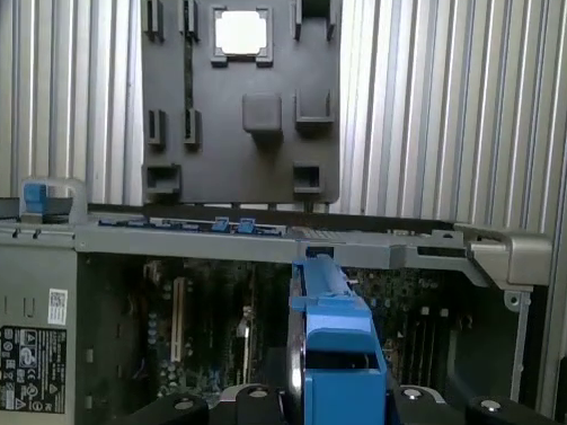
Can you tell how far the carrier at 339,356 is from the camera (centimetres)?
The carrier at 339,356 sits about 11.6 centimetres away.
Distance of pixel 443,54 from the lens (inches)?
Maybe 18.7 inches.
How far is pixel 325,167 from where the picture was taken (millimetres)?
Around 474 millimetres.
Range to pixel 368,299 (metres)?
Roughly 0.466 metres from the viewpoint.
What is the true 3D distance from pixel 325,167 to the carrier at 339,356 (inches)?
roughly 14.6 inches
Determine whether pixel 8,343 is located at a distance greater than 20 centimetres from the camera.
Yes
